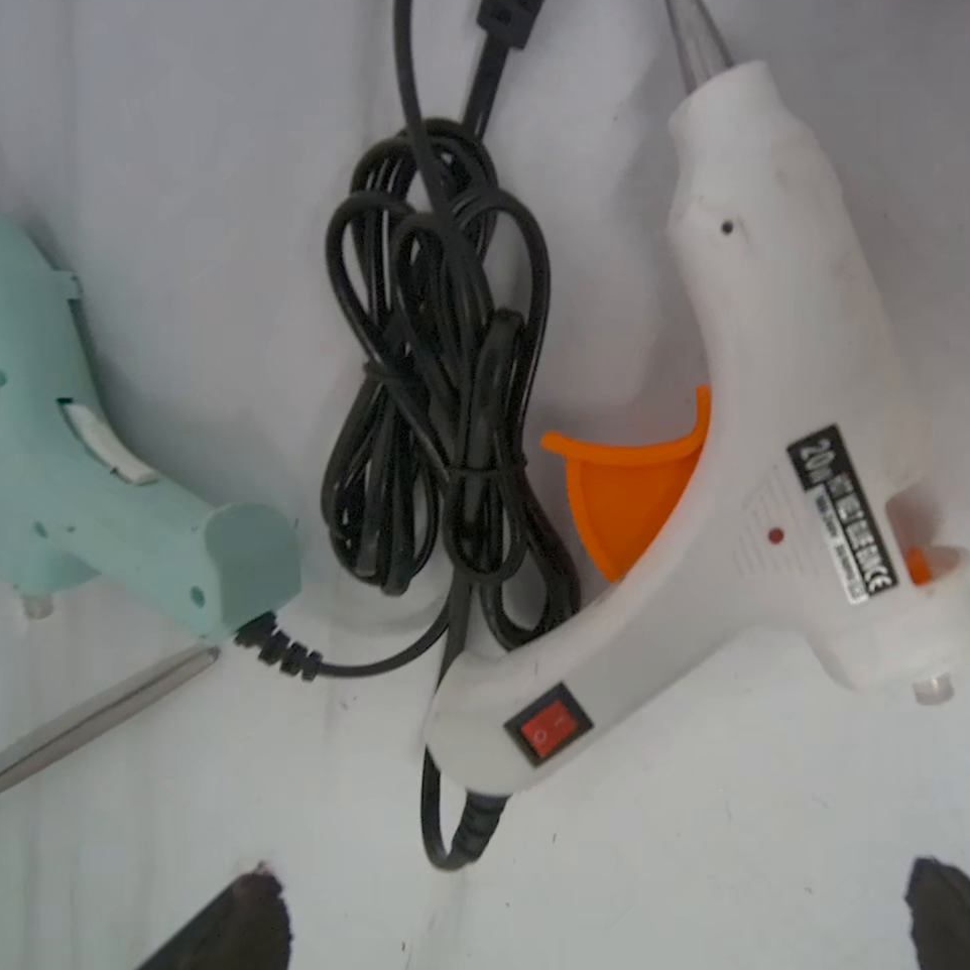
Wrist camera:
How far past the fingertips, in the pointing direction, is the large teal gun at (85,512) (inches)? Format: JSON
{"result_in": 3.5}
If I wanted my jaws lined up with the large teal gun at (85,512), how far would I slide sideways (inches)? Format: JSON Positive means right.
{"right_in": -4.8}
